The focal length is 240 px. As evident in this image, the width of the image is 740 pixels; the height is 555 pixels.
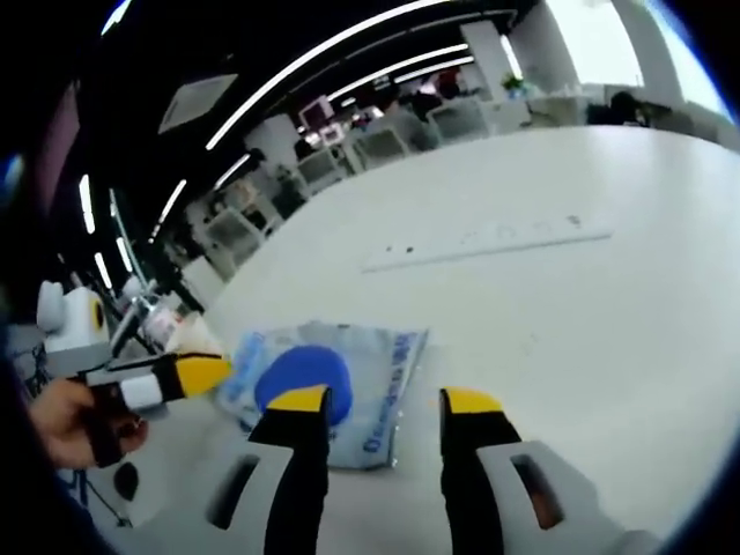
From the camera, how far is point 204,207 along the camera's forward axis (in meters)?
4.046

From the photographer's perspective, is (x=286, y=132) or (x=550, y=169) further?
(x=286, y=132)

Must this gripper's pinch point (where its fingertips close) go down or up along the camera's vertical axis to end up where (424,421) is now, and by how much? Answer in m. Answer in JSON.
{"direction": "down", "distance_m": 0.033}

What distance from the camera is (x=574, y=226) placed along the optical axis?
19.9cm

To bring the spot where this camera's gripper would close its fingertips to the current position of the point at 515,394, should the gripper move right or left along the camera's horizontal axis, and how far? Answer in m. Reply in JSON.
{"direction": "right", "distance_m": 0.070}

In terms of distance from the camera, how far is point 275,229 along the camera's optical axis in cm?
191.7

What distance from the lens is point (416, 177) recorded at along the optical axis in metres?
0.525

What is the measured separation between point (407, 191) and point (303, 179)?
2.403m

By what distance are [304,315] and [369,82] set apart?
325.2cm

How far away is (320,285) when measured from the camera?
0.324 meters

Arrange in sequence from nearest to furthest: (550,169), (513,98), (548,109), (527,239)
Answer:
(527,239) → (550,169) → (513,98) → (548,109)

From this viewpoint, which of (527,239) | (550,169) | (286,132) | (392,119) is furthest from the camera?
(286,132)

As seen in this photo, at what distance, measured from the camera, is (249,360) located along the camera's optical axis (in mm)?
233

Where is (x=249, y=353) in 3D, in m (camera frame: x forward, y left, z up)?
(0.236, 0.147, -0.080)

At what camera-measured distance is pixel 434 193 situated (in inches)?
15.97

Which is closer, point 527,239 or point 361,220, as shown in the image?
point 527,239

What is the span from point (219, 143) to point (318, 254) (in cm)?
532.5

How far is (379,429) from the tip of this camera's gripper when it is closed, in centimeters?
3.4

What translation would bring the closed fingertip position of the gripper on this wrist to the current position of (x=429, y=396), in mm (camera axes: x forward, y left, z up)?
(21, -21, -21)

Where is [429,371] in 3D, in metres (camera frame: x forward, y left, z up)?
(0.164, -0.034, -0.064)

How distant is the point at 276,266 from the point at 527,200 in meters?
0.453

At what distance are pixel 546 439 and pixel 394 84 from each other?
128.22 inches

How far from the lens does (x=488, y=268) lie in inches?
8.41

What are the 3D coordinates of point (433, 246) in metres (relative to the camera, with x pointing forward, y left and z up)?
(0.279, -0.060, 0.040)

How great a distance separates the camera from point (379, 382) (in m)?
0.158

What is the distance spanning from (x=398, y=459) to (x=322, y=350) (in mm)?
112

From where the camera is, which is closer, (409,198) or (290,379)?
(290,379)
